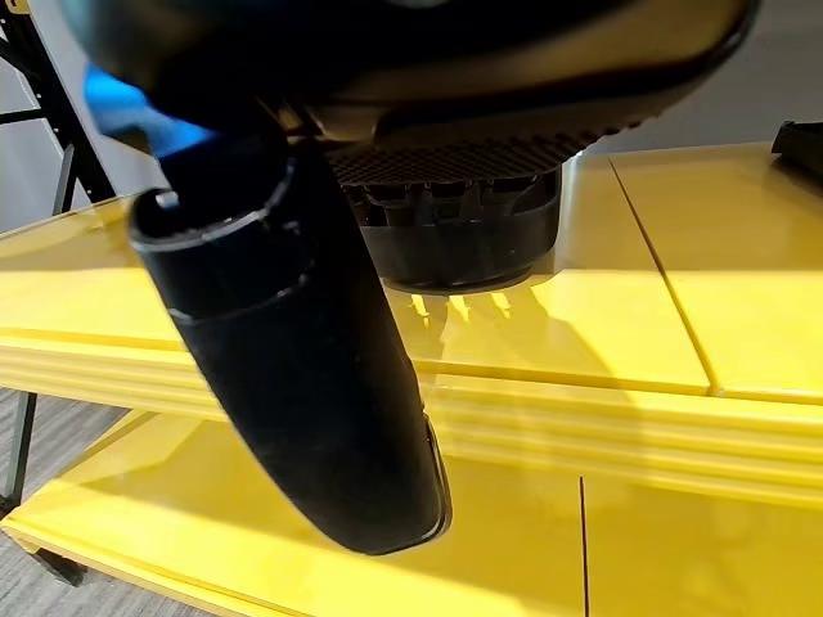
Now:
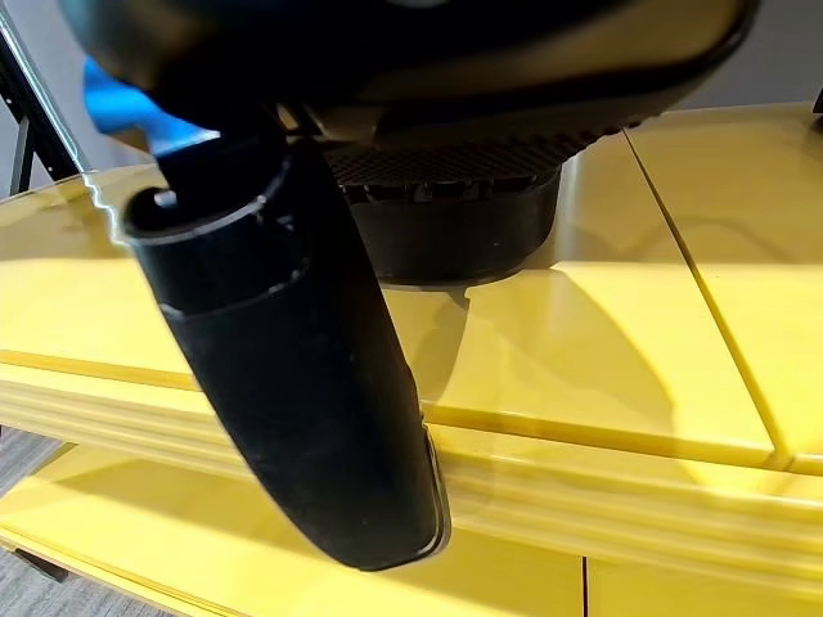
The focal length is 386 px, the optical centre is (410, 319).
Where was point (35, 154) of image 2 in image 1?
[77, 179]
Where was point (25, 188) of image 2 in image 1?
[67, 208]
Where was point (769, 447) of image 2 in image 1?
[706, 384]
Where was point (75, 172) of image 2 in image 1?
[112, 196]
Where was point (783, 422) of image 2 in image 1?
[714, 367]
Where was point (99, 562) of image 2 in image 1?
[124, 558]
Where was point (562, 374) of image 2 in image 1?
[557, 340]
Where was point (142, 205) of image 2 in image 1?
on the gripper
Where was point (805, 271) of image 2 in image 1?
[747, 271]
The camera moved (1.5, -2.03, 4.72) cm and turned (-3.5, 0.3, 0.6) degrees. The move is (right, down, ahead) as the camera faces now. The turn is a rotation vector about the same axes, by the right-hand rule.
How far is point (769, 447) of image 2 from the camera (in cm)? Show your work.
Same point in image 1: (706, 384)
Lens distortion: small
With the camera's turn undone = (706, 384) rotated by (3.5, -0.3, -0.6) degrees = (701, 357)
Parallax in y = 357 − 447 = -90 px
Pixels from centre = 357 − 319 = 38 px
Depth = (focal length × move down − pixels from centre × move ahead) / parallax = (386 × (-2.03) − 38 × 4.72) / (-90) = (-783.58 − 179.36) / (-90) = -962.94 / (-90) = 10.7 cm
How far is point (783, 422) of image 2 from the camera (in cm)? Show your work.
Same point in image 1: (714, 367)
Lens distortion: small
With the camera's turn undone = (714, 367) rotated by (3.5, -0.3, -0.6) degrees = (709, 340)
Parallax in y = 340 − 422 = -82 px
Pixels from centre = 340 − 319 = 21 px
Depth = (focal length × move down − pixels from centre × move ahead) / parallax = (386 × (-2.03) − 21 × 4.72) / (-82) = (-783.58 − 99.12) / (-82) = -882.7 / (-82) = 10.8 cm
